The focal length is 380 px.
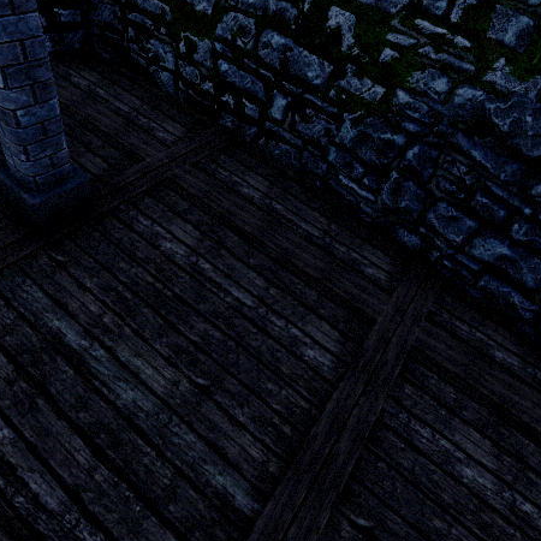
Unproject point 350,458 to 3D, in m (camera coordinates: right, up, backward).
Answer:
(0.55, -1.26, -2.80)

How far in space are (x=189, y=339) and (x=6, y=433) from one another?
1245 mm

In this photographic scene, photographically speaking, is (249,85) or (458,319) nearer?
(458,319)

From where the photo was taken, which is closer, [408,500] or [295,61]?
[408,500]

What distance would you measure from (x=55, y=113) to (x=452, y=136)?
11.2 feet

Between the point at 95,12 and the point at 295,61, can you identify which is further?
the point at 95,12

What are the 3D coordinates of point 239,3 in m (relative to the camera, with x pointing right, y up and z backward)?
(-0.33, 2.88, -3.83)

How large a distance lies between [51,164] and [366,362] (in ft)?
10.1

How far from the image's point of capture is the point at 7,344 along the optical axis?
2.82 meters

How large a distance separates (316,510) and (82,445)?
151 cm

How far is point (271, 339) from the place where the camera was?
3261mm

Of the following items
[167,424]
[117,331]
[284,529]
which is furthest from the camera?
[117,331]

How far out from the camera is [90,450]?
8.39ft

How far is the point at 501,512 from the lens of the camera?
283cm

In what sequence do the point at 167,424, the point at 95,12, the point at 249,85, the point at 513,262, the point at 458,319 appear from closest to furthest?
1. the point at 167,424
2. the point at 513,262
3. the point at 458,319
4. the point at 249,85
5. the point at 95,12

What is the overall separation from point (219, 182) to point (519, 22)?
308 centimetres

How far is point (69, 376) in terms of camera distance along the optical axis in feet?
9.12

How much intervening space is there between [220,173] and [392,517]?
138 inches

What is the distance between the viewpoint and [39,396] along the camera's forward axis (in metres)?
2.67

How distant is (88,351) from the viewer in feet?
9.54

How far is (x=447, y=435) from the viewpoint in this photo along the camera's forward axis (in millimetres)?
3074

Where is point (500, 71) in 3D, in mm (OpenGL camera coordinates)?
(1856, 1609, -2914)

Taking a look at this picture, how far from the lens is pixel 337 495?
265 cm
